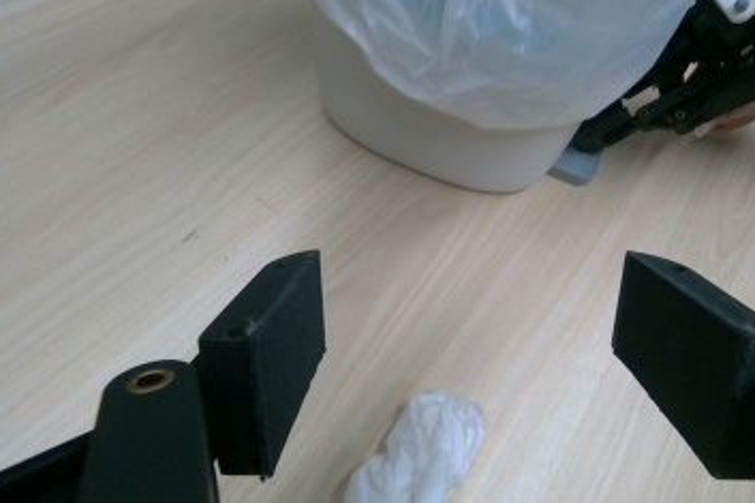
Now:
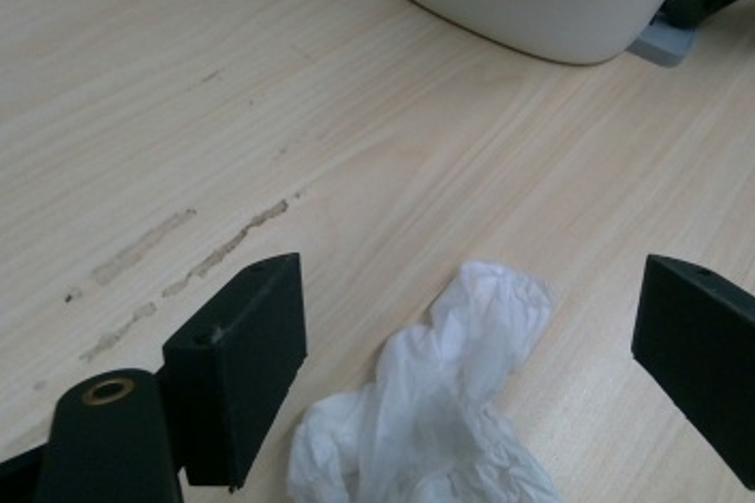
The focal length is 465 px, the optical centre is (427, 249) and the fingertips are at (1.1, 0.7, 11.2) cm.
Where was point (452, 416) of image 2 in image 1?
out of view
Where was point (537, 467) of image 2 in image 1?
out of view
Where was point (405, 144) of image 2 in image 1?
[359, 285]
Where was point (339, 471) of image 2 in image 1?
out of view
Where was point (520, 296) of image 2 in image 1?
[460, 418]
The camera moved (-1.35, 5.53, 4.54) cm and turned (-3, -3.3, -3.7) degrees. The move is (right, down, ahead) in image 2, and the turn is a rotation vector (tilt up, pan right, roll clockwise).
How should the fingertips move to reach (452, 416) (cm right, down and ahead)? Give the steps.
Match in image 1: out of view, so can't triangulate
Depth ≈ 15.4 cm
Right of the camera = (x − centre x) × depth / focal length = (452 − 427) × 15.4 / 465 = 0.8 cm
Down from the camera = (y − centre y) × depth / focal length = (416 − 249) × 15.4 / 465 = 5.5 cm
Offset = (right, down, depth) − fingertips = (0.8, 5.5, 15.4) − (1.1, 0.7, 11.2) = (-0.3, 4.8, 4.2) cm
If I closed now, would that point be between the fingertips? no
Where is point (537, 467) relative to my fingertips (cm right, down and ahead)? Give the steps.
Match in image 1: out of view, so can't triangulate
Depth ≈ 15.6 cm
Right of the camera = (x − centre x) × depth / focal length = (537 − 427) × 15.6 / 465 = 3.7 cm
Down from the camera = (y − centre y) × depth / focal length = (467 − 249) × 15.6 / 465 = 7.3 cm
Offset = (right, down, depth) − fingertips = (3.7, 7.3, 15.6) − (1.1, 0.7, 11.2) = (2.6, 6.6, 4.4) cm
If I closed now, would that point be between the fingertips? no
